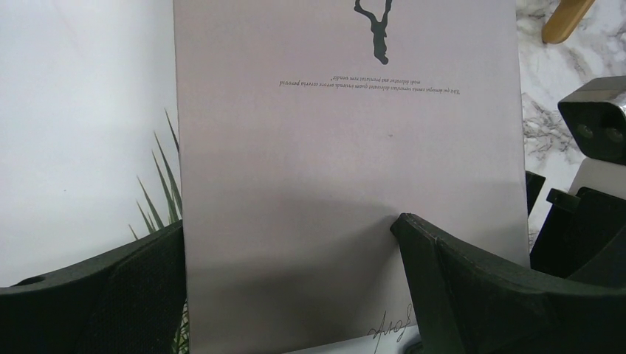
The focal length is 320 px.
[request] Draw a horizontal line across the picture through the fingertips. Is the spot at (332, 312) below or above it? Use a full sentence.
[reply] In the picture, the spot at (332, 312) is below the fingertips.
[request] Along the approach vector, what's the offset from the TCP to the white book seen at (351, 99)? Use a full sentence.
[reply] The gripper's remaining advance to be level with the white book is 3.9 centimetres.
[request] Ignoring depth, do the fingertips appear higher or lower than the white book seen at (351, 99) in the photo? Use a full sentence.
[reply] In the photo, the fingertips appear lower than the white book seen at (351, 99).
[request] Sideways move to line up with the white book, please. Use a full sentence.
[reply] In the left-right direction, the white book is displaced from the claw by 2.3 centimetres right.
